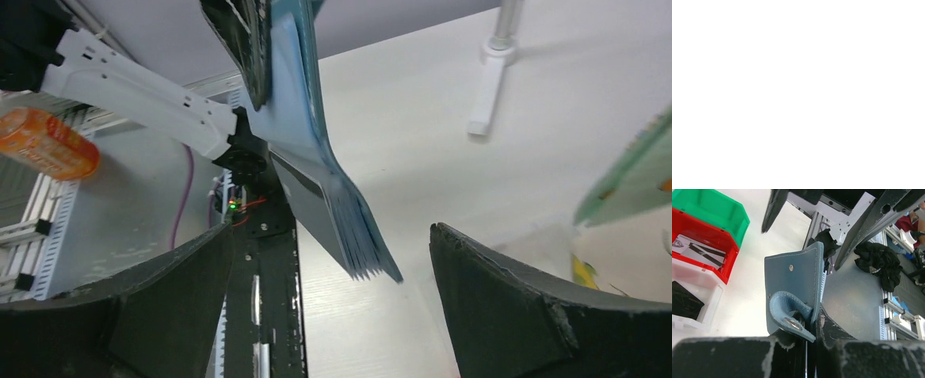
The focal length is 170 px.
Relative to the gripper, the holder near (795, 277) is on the left.
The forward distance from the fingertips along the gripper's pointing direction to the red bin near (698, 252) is 27 centimetres.
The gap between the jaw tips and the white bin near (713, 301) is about 33 centimetres.
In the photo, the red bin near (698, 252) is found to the left of the gripper.
